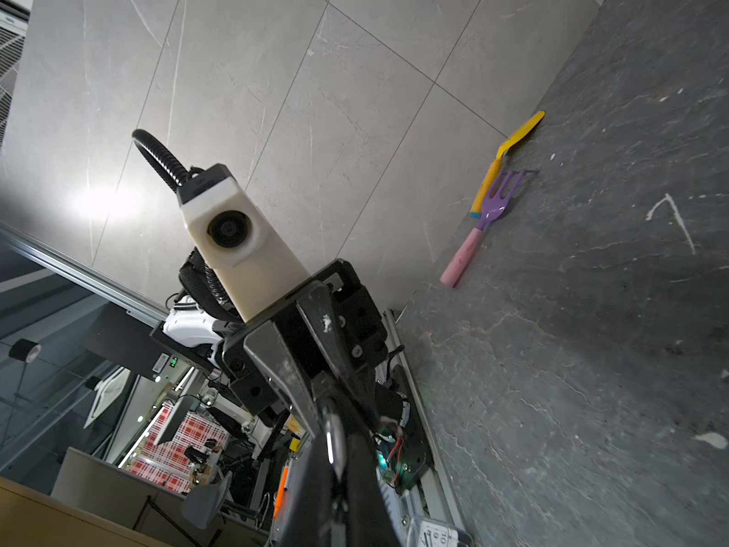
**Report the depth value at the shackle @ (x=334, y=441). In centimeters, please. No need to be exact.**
8 cm

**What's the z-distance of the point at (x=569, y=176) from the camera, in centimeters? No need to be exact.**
42 cm

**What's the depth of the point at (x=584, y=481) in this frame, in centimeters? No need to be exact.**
24 cm

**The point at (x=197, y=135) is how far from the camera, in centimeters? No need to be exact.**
63 cm

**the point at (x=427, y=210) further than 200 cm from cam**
nope

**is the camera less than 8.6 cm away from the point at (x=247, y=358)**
nope

